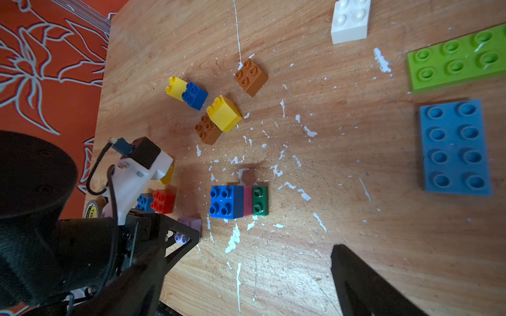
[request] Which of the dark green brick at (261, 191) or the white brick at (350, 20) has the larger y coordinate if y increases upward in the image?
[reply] The white brick
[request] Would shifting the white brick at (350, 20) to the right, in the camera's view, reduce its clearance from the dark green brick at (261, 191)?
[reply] No
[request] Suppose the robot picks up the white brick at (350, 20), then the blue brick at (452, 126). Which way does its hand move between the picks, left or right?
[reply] Right
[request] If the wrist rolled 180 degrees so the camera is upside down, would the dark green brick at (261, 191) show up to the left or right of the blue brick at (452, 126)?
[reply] Right
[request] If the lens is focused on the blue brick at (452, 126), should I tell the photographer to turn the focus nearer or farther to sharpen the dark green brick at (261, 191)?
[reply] Farther
